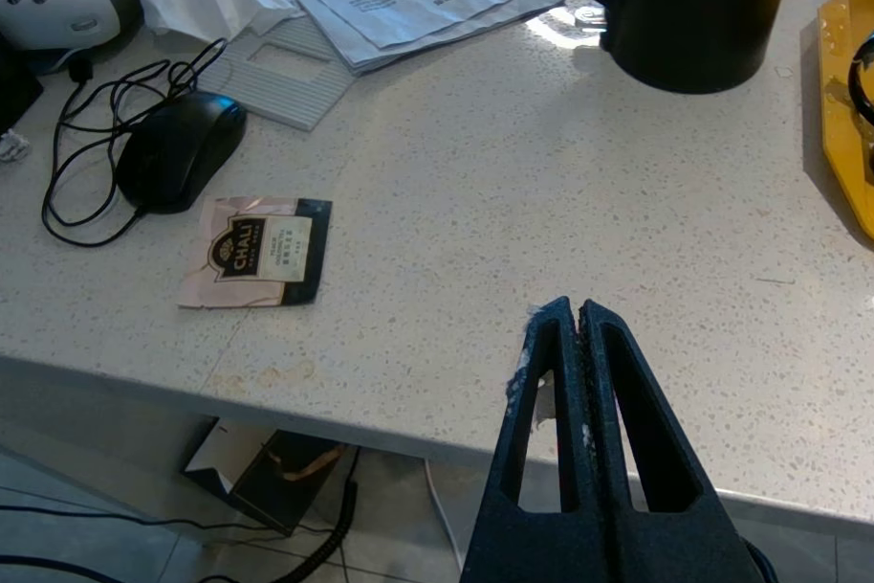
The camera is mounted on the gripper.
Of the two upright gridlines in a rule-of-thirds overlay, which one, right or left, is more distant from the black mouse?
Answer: right
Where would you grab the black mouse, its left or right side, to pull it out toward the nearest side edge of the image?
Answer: left
